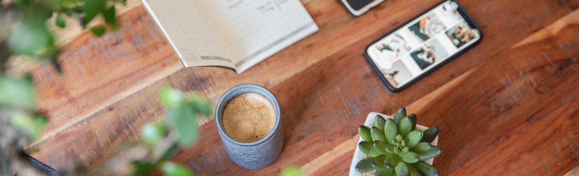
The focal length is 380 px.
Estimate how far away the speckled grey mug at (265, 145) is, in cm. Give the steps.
Edge pixels: (249, 83), (249, 169)
Real size: about 13.3 cm
Size in pixels = 169 - 83 = 86 px
Distance = focal length * real size / size in pixels = 380 * 13.3 / 86 = 58.8 cm
